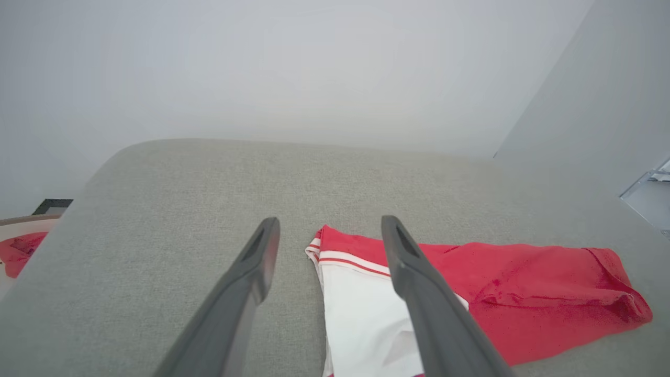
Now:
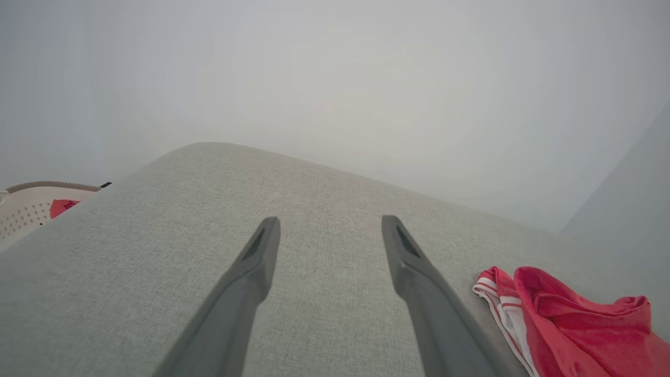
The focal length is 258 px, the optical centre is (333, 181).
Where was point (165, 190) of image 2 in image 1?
[107, 226]
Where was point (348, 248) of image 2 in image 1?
[301, 239]
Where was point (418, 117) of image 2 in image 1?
[352, 67]
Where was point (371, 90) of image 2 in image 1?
[298, 47]
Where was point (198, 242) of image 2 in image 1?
[158, 275]
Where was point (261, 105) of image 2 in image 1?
[181, 85]
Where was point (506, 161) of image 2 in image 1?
[443, 95]
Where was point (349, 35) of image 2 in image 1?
out of view
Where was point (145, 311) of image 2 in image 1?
[131, 357]
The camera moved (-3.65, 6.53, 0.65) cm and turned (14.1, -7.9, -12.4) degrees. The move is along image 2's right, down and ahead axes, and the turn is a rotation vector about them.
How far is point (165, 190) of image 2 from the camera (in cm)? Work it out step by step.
In image 1: (107, 226)
Lens distortion: too large to triangulate
Depth by eye ≈ 31.7 cm
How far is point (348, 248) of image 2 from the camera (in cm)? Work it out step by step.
In image 1: (301, 239)
Lens distortion: small
Without the rotation = (301, 239) rotated by (-14.1, 7.9, 12.4) degrees = (316, 304)
Parallax in y = 304 - 248 = 56 px
Pixels from centre = 304 - 181 = 123 px
Depth = (focal length · move down - pixels from centre · move ahead) / parallax = (258 · 6.53 - 123 · 0.65) / 56 = (1684.74 - 79.95) / 56 = 1604.79 / 56 = 28.7 cm
